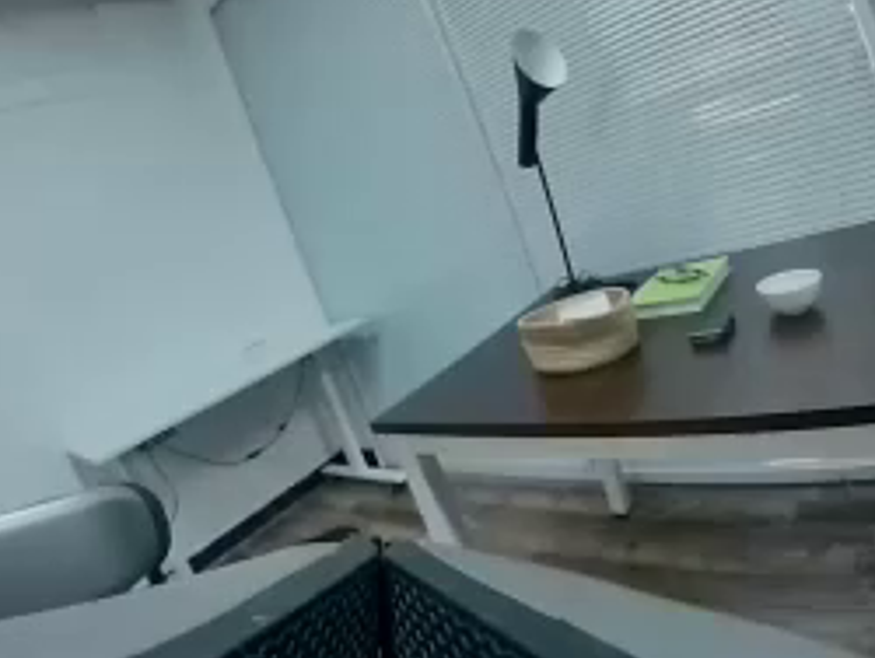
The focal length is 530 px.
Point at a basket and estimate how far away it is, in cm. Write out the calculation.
Pixel: (561, 341)
Endpoints: (523, 347), (635, 319)
Size in pixels = √((635 - 523)² + (347 - 319)²) = 115 px
True size ≈ 18.8 cm
Depth = focal length × true size / size in pixels = 530 × 18.8 / 115 = 86.6 cm
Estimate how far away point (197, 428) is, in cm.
200.5
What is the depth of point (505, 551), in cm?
155.0
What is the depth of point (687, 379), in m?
0.647
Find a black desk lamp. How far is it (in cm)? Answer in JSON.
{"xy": [537, 61], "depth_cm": 109.6}
